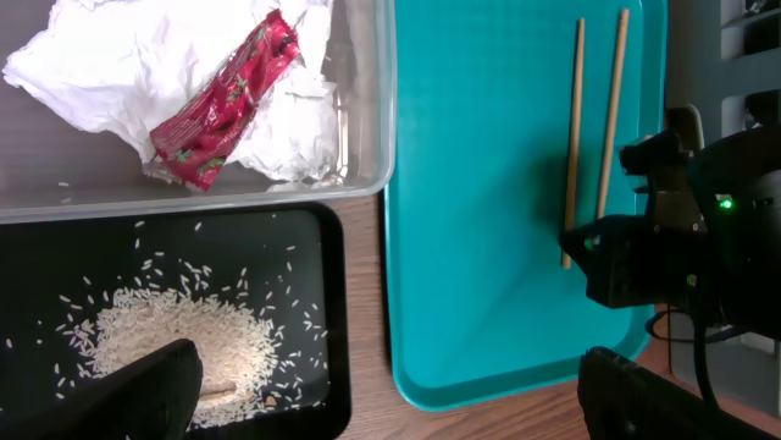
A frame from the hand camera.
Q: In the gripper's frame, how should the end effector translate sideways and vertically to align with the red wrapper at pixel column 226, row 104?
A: left by 0.105 m, up by 0.029 m
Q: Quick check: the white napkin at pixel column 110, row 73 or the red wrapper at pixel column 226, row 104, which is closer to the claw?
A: the red wrapper
